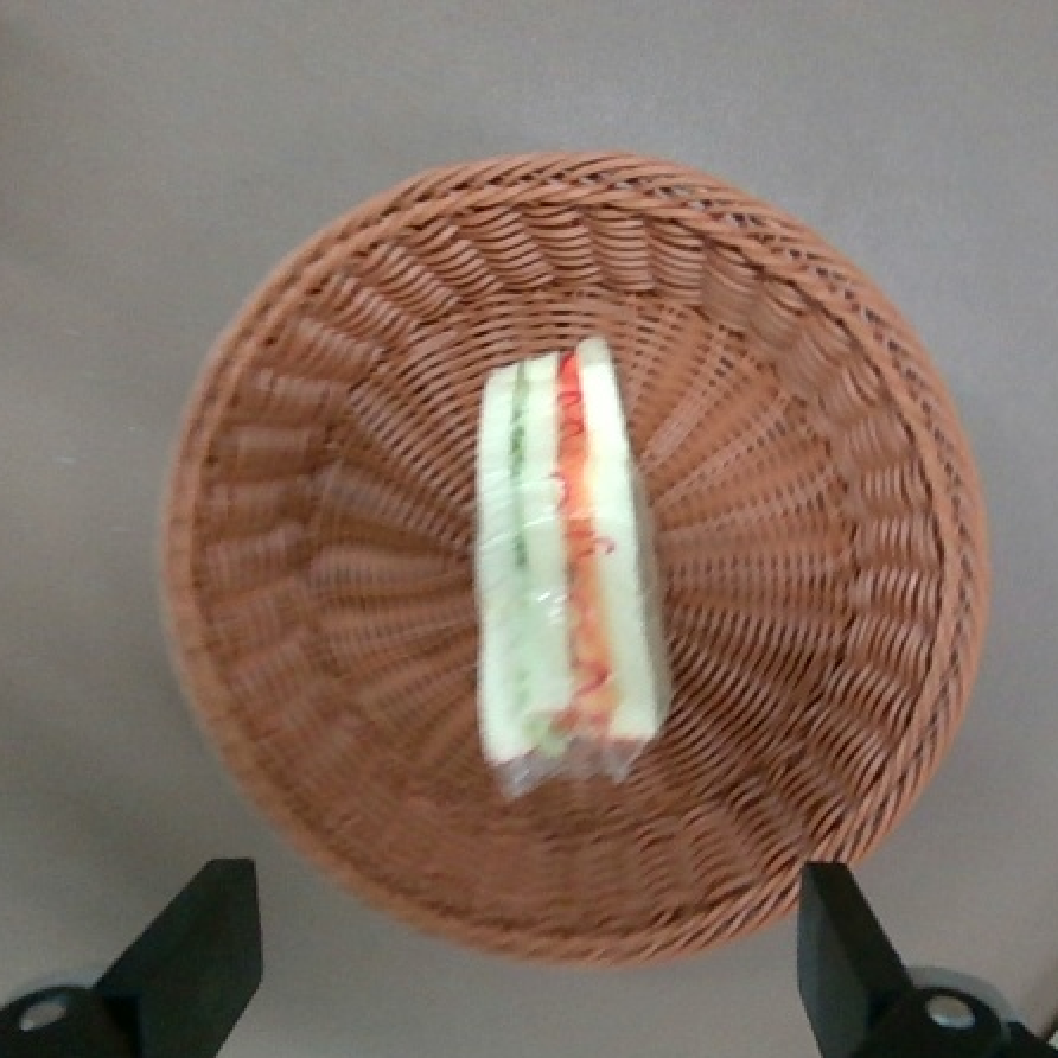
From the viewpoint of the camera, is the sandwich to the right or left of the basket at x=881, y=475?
left

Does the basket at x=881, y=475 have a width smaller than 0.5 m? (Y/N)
Y

